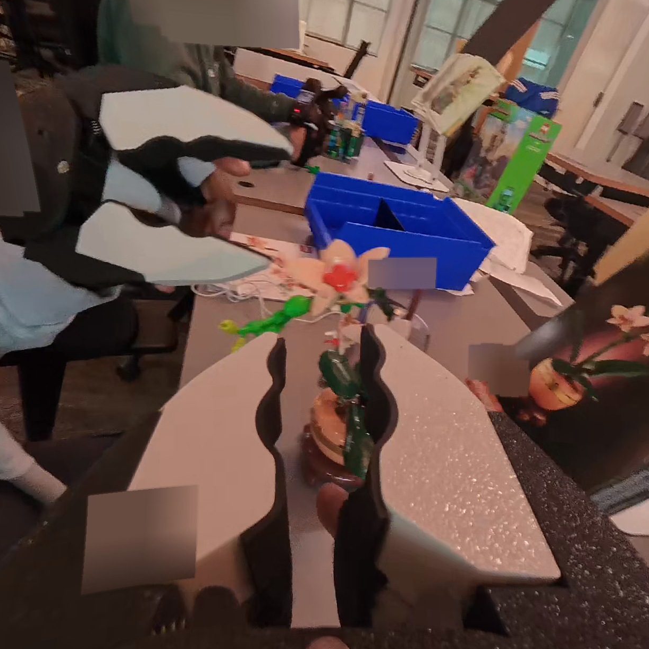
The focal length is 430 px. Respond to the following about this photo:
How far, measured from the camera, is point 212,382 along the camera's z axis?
0.10 metres

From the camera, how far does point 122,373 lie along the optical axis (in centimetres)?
134.5

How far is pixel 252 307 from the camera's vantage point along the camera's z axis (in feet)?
1.97

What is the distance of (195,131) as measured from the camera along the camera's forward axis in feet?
0.63

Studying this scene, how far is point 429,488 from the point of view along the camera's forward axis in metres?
0.07

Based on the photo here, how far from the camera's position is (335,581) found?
0.30 metres

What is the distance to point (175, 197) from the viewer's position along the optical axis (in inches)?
9.59

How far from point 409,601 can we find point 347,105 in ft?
4.77

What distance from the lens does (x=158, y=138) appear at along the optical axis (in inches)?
7.77

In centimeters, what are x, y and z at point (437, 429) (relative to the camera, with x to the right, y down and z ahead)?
(2.4, 2.2, 8.6)

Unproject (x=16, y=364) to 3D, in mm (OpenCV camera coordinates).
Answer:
(-374, 51, 526)

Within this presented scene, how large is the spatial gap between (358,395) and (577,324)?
0.945 feet

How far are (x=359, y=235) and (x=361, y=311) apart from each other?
470mm

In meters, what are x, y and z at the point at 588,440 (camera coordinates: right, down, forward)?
(0.233, 0.103, 0.363)

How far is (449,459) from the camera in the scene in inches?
3.08
